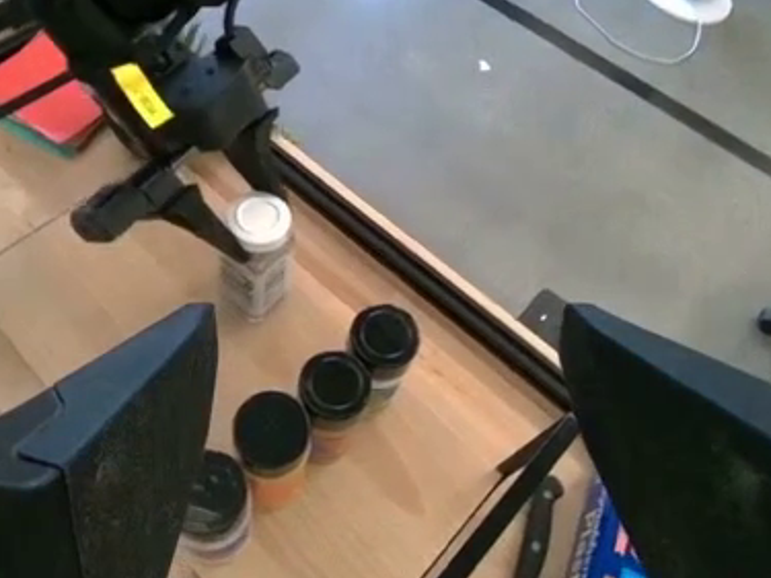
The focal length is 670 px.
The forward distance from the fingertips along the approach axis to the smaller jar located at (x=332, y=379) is 24 cm.
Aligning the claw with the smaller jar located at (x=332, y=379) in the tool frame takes 1 cm left and 18 cm down.
